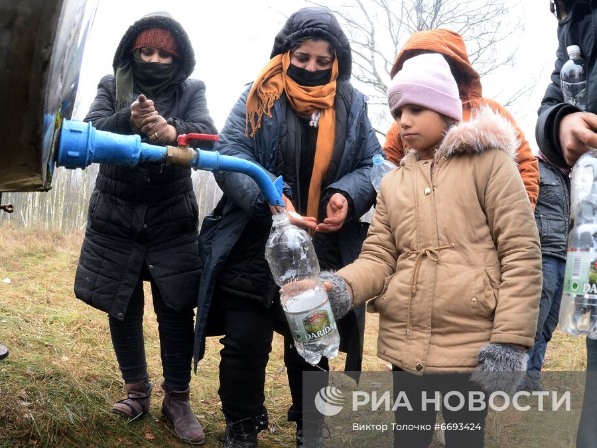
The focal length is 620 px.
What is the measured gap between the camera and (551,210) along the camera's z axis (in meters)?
3.31

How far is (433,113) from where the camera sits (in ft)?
7.38

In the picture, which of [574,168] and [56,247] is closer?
[574,168]

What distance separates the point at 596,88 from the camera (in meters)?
1.84

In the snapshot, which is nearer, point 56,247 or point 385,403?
point 385,403

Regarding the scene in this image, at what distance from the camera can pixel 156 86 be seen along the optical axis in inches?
117

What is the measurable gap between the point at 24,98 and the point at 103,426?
2.26m

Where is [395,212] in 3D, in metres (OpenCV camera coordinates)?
(0.35, -0.04, 2.24)

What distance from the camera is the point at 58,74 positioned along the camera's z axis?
101cm

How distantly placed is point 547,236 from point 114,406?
2356 millimetres

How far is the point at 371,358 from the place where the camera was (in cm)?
539

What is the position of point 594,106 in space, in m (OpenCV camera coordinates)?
(0.89, -0.35, 1.86)

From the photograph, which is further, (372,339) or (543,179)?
(372,339)

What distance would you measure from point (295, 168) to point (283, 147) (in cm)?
11

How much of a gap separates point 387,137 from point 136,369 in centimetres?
167

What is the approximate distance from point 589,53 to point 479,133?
1.35 feet

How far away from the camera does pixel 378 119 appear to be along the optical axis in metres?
14.1

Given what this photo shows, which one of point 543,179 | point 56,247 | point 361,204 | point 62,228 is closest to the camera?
point 361,204

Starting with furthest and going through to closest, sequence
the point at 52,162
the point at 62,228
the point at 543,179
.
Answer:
the point at 62,228 > the point at 543,179 > the point at 52,162

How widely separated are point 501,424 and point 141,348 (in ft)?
6.88

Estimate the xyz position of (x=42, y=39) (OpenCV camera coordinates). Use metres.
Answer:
(-0.37, -0.27, 0.89)

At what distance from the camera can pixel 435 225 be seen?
2101 millimetres

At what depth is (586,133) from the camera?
1743 mm
